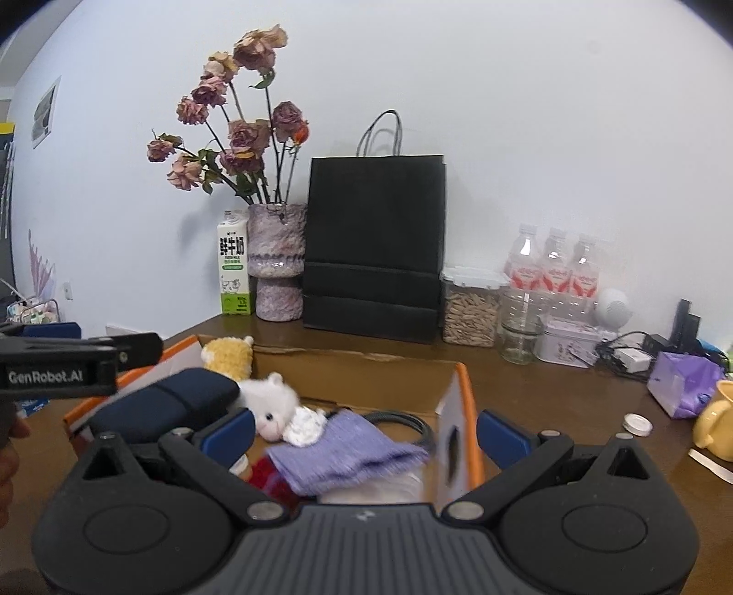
real distance the spot at <511, 517> to the spot at <259, 102>: 890mm.
shallower of the spot at <583, 217> and the spot at <259, 102>: The spot at <583, 217>.
line length the spot at <239, 264> to the spot at <575, 341>: 681mm.
farther from viewpoint the spot at <454, 401> vs the spot at <575, 341>: The spot at <575, 341>.
the spot at <511, 517> depth: 51mm.
distance from camera to the spot at <254, 286>: 739mm.
camera range to the spot at <239, 264>: 698mm.
